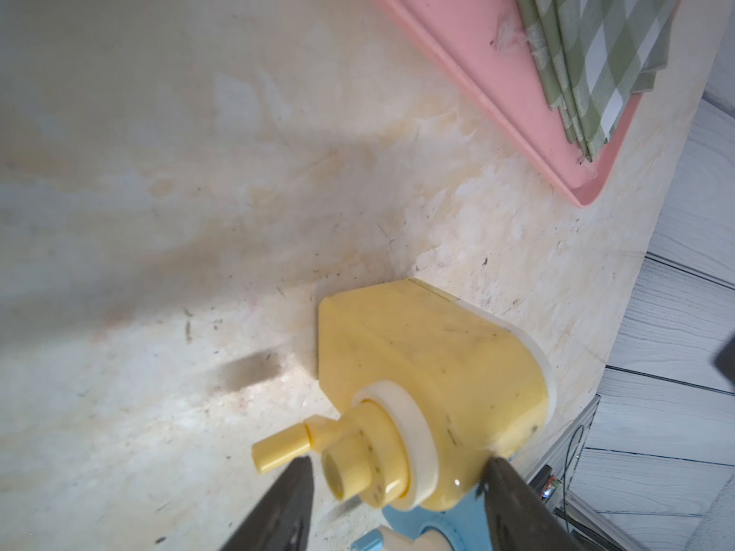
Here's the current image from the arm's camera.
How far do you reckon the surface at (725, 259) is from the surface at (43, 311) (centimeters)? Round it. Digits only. 73
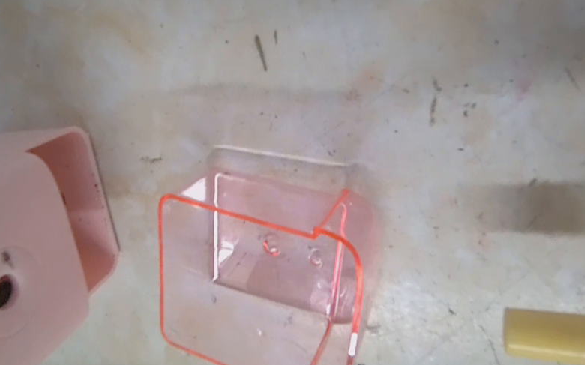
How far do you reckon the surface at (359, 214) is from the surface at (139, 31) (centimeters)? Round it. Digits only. 9
